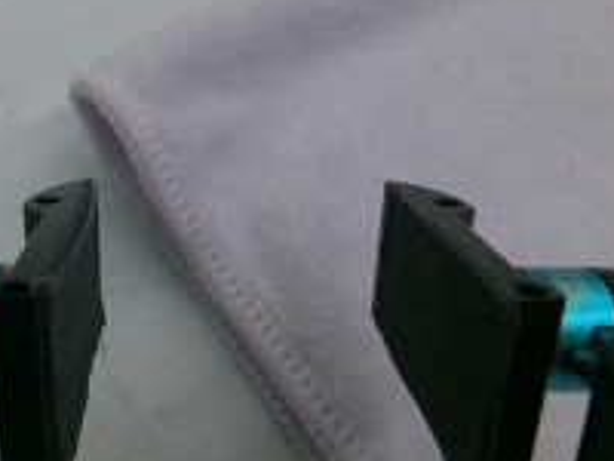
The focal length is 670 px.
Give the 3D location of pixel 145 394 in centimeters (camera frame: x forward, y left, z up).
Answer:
(11.9, 2.9, -3.0)

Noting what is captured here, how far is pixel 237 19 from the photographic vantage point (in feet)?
0.547

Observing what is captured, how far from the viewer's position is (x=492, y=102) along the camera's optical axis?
0.563 feet

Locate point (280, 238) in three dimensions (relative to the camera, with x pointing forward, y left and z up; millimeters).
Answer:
(141, 6, -2)

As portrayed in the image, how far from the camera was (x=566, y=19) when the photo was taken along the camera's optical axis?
191mm

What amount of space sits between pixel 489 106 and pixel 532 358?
0.345 ft

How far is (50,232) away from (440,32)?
130 mm

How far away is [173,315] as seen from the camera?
0.419ft

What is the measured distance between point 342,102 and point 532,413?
98 millimetres

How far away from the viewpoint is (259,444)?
12.0 cm

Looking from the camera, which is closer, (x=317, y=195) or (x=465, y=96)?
(x=317, y=195)

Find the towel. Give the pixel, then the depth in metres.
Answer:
(538, 66), 0.181 metres

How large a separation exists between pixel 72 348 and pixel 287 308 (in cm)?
6.1

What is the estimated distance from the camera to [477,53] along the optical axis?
0.179 m

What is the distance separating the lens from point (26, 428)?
2.77 inches

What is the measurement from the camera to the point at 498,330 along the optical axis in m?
0.078

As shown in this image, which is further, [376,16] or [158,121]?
[376,16]

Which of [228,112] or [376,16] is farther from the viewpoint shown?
[376,16]
